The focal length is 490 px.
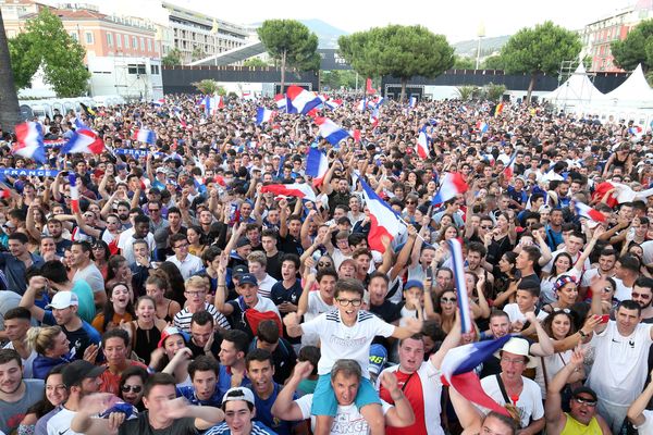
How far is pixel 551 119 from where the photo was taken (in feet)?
92.7

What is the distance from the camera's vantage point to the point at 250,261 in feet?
16.3

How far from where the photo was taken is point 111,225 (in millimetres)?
6531

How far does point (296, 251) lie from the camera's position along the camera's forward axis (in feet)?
21.6

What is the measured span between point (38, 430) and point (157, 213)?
13.6 ft

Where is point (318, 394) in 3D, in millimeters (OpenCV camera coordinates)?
(-51, 1116, 3098)

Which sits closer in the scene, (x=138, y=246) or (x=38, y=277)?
(x=38, y=277)

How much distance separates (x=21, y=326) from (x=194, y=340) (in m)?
1.35

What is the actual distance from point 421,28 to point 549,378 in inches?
1957

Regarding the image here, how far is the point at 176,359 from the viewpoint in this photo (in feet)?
11.1

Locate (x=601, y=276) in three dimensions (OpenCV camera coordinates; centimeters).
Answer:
(279, 60, 498)

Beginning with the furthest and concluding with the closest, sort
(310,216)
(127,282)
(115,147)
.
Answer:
(115,147)
(310,216)
(127,282)

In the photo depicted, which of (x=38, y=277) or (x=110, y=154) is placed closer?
(x=38, y=277)

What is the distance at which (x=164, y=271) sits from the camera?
508 centimetres

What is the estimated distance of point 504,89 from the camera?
5191cm

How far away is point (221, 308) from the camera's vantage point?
451 centimetres

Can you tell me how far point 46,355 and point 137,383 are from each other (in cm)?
81

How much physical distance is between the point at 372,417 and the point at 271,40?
60873 mm

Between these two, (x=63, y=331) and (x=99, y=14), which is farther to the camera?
(x=99, y=14)

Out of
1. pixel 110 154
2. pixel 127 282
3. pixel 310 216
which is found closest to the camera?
pixel 127 282

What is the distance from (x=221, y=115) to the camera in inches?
990

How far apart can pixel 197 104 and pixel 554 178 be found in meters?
29.4

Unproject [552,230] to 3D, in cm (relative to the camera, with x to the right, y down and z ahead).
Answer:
(316, 18, 687)
